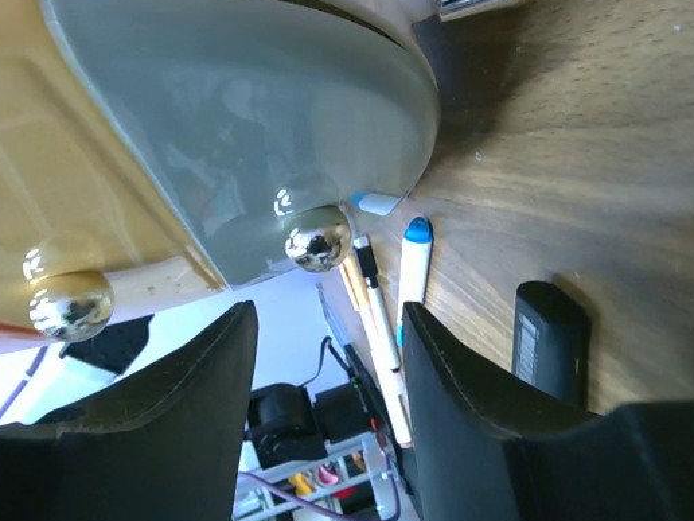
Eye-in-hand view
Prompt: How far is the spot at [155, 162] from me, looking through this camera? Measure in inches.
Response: 4.0 in

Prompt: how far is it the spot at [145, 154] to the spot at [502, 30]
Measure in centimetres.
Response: 9.9 cm

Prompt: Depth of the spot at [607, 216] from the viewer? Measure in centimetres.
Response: 12.3 cm

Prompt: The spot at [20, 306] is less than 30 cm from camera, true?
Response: yep

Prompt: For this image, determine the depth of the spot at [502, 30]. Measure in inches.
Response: 5.5 in

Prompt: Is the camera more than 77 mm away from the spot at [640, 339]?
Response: yep

